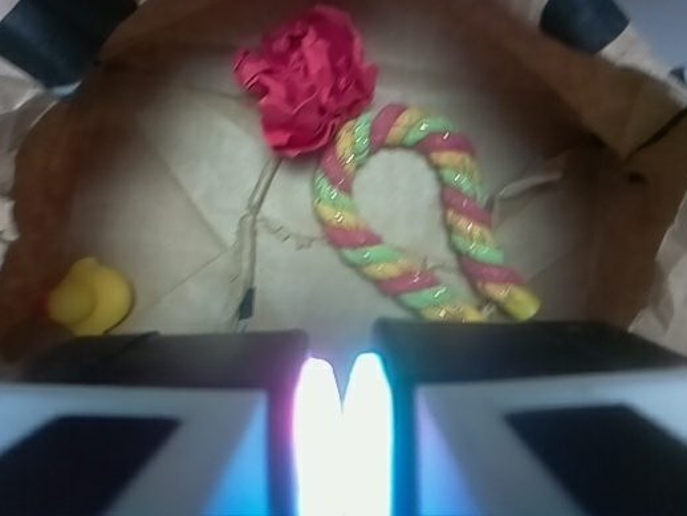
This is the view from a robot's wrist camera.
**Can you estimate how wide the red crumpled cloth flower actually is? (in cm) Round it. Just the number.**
5

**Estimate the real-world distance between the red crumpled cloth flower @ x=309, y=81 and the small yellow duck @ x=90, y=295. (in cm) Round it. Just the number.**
13

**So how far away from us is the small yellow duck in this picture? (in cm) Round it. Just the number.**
18

